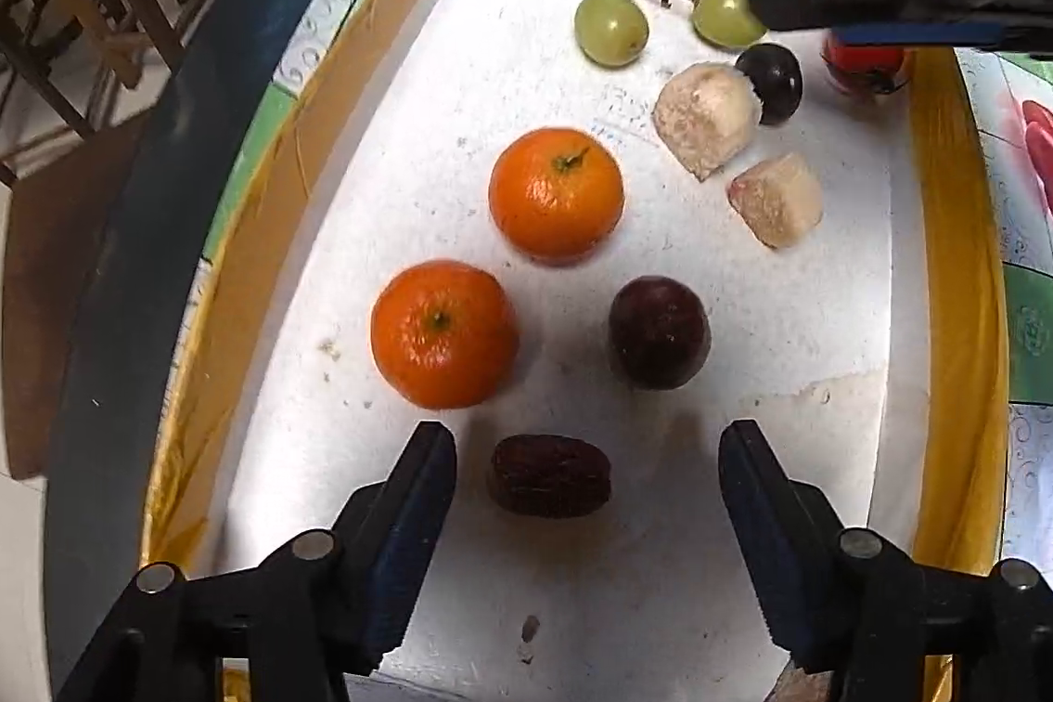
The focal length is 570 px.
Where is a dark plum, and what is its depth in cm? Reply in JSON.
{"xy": [659, 331], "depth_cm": 13.8}
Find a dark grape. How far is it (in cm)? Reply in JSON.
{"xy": [772, 79], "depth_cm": 17.4}
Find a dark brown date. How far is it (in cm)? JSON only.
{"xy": [551, 474], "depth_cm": 12.9}
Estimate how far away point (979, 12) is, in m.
0.069
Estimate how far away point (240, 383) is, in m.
0.124
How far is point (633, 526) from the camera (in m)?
0.141
